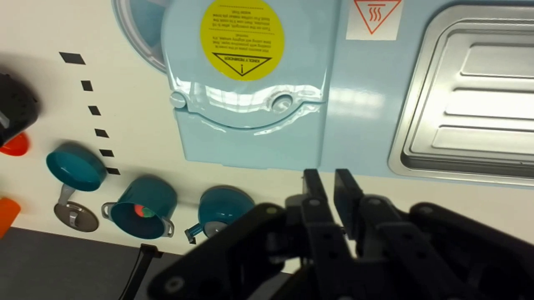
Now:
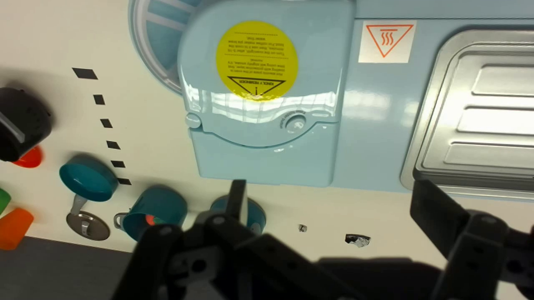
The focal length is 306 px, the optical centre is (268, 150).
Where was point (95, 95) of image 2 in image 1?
[83, 80]
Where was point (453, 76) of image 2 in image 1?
[441, 55]
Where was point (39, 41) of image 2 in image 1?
[25, 24]
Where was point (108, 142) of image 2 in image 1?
[96, 130]
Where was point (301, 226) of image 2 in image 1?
hidden
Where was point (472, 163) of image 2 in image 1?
[460, 148]
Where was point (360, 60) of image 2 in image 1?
[348, 37]
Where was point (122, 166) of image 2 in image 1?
[111, 155]
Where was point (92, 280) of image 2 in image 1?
[82, 274]
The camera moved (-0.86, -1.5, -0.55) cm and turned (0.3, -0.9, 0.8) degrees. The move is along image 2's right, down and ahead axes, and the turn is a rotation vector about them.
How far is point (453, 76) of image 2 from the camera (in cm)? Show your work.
In image 1: (441, 55)
Lens distortion: small
Without the rotation = (441, 55) rotated by (-0.3, 0.9, -0.8) degrees = (446, 53)
Shift in y = 53 - 76 = -23 px
Pixels from centre = 53 - 150 = -97 px
Depth = (focal length * move down - pixels from centre * move ahead) / shift = (306 * (-1.5) - (-97) * (-0.55)) / (-23) = (-459 - 53.35) / (-23) = -512.35 / (-23) = 22.3 cm
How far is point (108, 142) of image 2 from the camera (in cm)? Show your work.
In image 1: (96, 130)
Lens distortion: small
Without the rotation = (96, 130) rotated by (-0.3, 0.9, -0.8) degrees = (102, 134)
Shift in y = 134 - 142 = -8 px, too small to triangulate
Depth ≈ 59.6 cm
